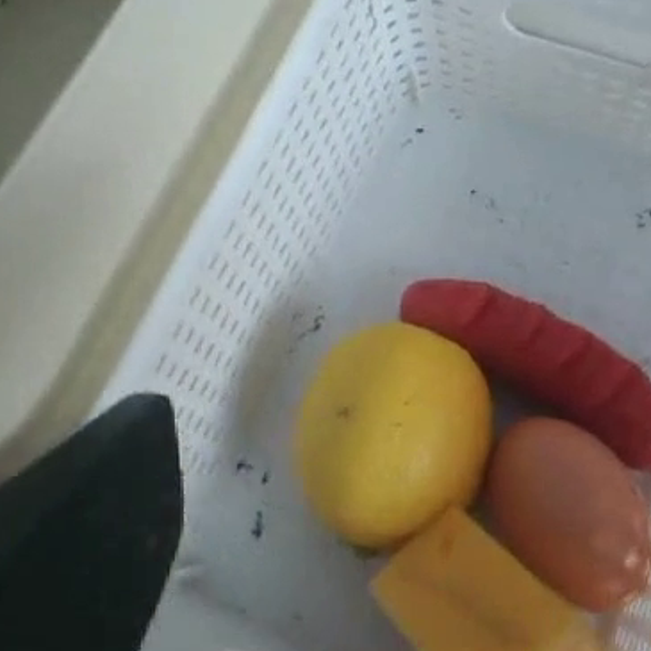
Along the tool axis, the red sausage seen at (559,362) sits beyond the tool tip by 0.131m.
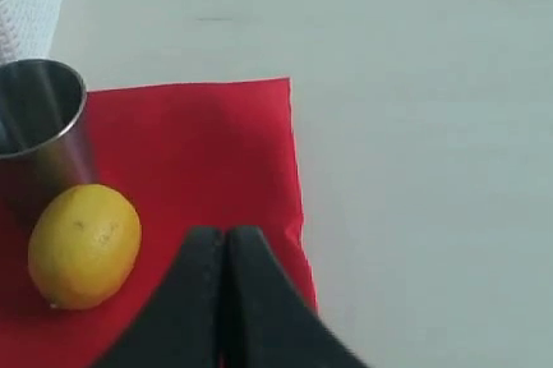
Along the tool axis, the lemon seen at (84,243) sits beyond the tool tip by 0.172m.
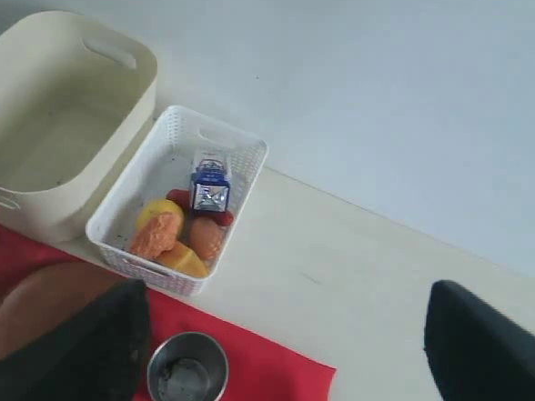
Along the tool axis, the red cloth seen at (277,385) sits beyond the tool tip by 0.293m.
